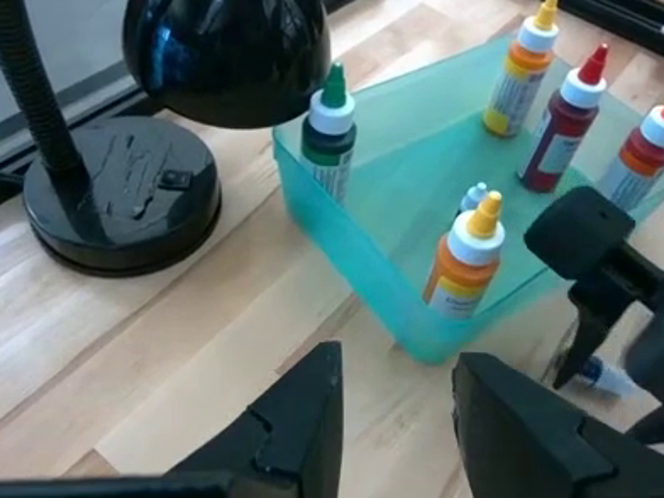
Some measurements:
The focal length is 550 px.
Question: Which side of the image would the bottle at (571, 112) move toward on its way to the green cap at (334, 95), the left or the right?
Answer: Left.

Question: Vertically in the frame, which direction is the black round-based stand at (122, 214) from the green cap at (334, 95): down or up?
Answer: Down.

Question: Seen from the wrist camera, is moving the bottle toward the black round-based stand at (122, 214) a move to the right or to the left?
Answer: Left.

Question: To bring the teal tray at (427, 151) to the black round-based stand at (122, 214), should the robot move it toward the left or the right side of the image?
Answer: Left.

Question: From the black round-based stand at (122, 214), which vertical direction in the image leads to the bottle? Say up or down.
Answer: Up.

